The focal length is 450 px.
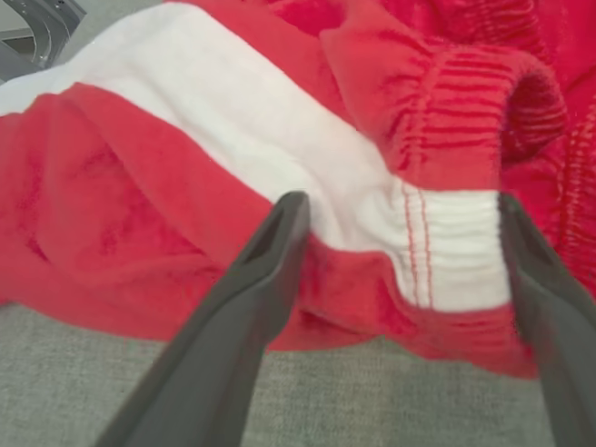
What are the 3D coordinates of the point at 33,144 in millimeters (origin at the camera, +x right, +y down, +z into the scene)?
(-94, -29, 175)

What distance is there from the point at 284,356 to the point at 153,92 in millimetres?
82

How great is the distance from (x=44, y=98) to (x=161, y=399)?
0.506ft

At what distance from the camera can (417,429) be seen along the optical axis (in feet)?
0.37

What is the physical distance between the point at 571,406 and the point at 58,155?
0.15m

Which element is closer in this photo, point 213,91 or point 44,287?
point 213,91

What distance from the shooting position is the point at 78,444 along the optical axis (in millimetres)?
155

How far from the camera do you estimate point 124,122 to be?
0.13 metres

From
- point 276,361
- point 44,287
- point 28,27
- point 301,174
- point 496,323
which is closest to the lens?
point 496,323

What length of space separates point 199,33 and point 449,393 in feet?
0.38

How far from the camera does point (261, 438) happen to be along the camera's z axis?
0.13m

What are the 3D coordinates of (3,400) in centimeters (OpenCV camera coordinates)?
(-10.1, 6.1, 17.6)

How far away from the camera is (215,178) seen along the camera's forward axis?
11.0 centimetres

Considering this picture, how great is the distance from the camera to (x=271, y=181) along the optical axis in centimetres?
10.6

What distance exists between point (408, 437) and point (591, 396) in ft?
0.21

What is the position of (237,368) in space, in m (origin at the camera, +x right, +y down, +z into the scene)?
(-0.009, 0.022, 0.073)

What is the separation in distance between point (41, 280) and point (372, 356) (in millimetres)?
109

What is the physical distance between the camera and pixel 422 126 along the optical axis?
0.08 metres

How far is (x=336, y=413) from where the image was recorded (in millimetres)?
122

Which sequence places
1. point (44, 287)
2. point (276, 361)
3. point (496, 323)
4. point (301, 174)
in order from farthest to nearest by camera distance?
point (44, 287) > point (276, 361) > point (301, 174) > point (496, 323)

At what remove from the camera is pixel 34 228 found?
6.53 inches

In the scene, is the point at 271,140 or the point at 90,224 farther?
the point at 90,224

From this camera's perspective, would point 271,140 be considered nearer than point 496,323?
No
